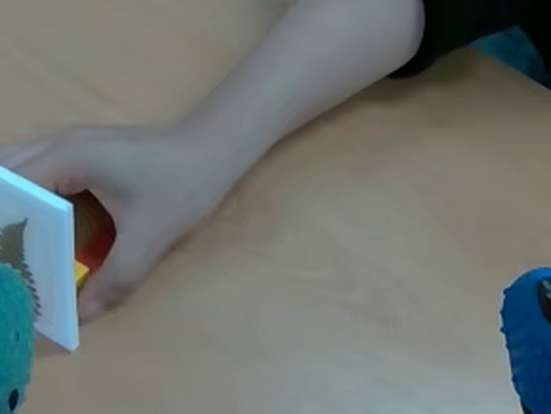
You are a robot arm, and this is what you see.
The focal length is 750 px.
straight-line distance the card at <14, 241> to the point at <410, 252> (cm)	24.4
